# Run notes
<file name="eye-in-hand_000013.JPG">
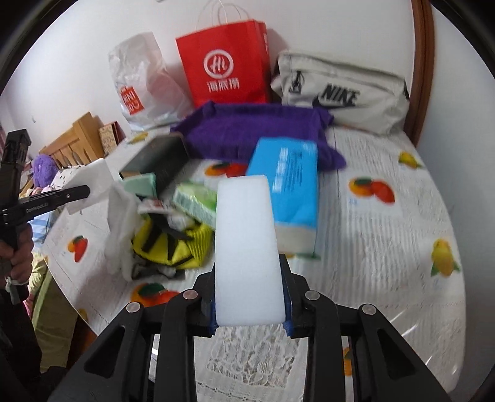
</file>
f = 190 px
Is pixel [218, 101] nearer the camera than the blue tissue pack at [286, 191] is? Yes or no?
no
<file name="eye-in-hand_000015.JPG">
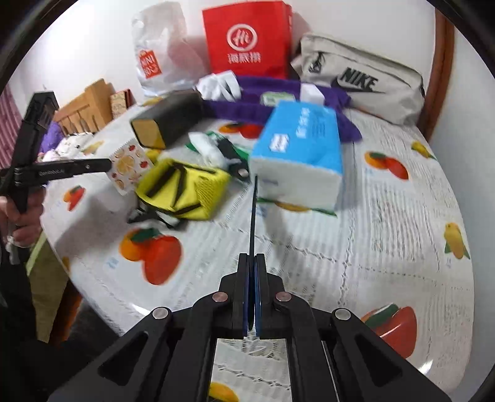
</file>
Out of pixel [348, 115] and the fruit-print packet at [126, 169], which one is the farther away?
Comparing pixel [348, 115] with the fruit-print packet at [126, 169], the object at greater depth is pixel [348, 115].
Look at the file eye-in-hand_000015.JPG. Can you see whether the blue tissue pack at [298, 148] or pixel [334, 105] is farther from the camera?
Looking at the blue tissue pack at [298, 148] and pixel [334, 105], the one further back is pixel [334, 105].
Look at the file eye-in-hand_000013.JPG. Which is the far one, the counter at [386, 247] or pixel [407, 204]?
Out of the counter at [386, 247] and pixel [407, 204], the one further from the camera is pixel [407, 204].
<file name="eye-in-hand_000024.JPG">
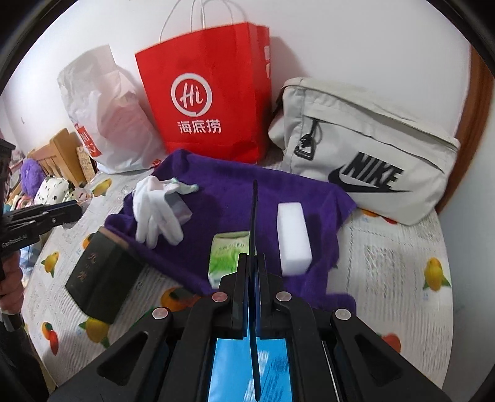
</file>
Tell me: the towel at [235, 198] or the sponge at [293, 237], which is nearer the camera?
Between the towel at [235, 198] and the sponge at [293, 237], the one closer to the camera is the sponge.
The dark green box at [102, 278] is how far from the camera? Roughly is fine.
Looking through the camera, the dark green box at [102, 278] is about 17cm away.
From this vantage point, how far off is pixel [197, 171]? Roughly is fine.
From where the picture was taken, pixel [197, 171] is about 36cm away.
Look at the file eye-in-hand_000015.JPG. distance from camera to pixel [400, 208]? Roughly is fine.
The camera depth at pixel [400, 208] is 19cm.
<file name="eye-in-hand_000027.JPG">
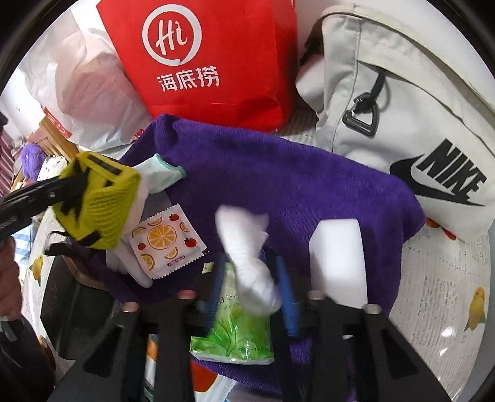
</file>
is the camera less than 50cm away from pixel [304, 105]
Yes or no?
yes
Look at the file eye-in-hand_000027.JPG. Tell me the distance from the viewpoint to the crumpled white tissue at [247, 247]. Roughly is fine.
From the look of it, the crumpled white tissue at [247, 247] is 12cm from the camera.
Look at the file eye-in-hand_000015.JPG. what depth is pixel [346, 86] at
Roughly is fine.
From where the picture was taken, pixel [346, 86] is about 34cm away.
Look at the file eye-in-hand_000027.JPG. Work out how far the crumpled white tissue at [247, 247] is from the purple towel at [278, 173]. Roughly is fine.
The direct distance between the crumpled white tissue at [247, 247] and the purple towel at [278, 173] works out to 11cm.
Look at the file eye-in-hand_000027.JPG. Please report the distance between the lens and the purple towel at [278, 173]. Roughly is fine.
The purple towel at [278, 173] appears at a camera distance of 20cm.
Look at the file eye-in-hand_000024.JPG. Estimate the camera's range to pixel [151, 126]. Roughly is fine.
The camera is separated from pixel [151, 126] by 37cm.
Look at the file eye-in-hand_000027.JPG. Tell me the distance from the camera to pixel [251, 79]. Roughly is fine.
From where the picture was taken, pixel [251, 79] is about 17cm away.
